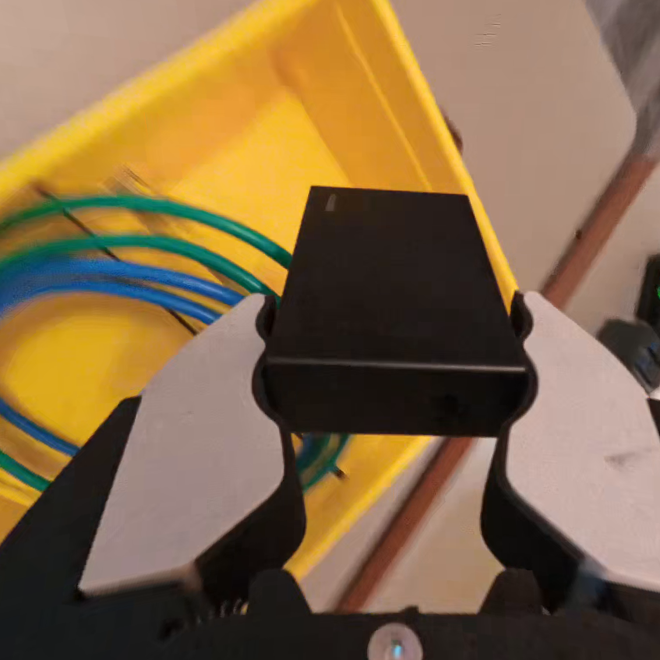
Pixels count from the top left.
### The spot at pixel (453, 534): how much farther than the spot at pixel (92, 514)?
0.363m.

### Between the spot at pixel (237, 159) and the spot at pixel (331, 339), what's closest to the camera?
The spot at pixel (331, 339).

### distance camera the spot at pixel (136, 452)
0.083m.

### In terms of distance from the camera, does the spot at pixel (582, 523) exceed the spot at pixel (509, 89)?
Nope.

